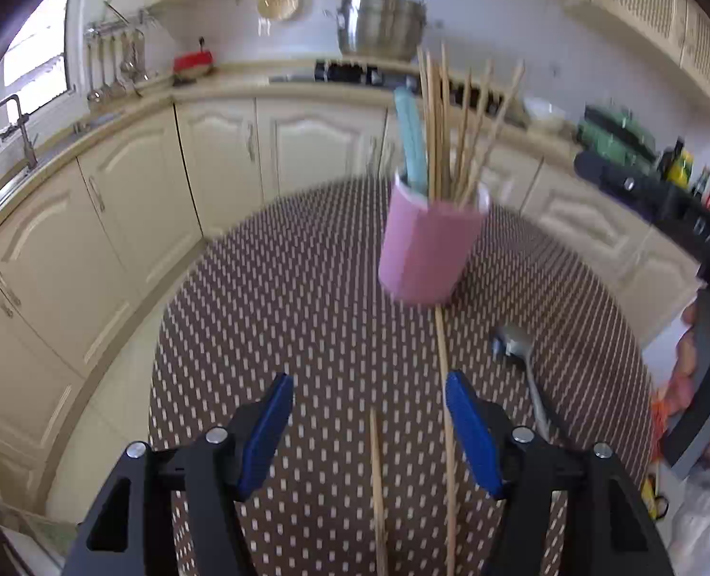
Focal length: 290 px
- What's the camera's distance to the dotted brown table at <294, 288>?
[A] 4.7 in
[B] 7.2 in
[C] 16.8 in
[D] 11.0 in
- [D]
- Estimate depth: the light blue utensil handle at <411, 141>.
[A] 8.6 in
[B] 30.0 in
[C] 16.1 in
[D] 55.8 in
- [A]
- How long would a straight line from the pink cup at <425, 250> to the metal spoon at <521, 350> be?
[A] 5.3 in
[B] 3.5 in
- [A]
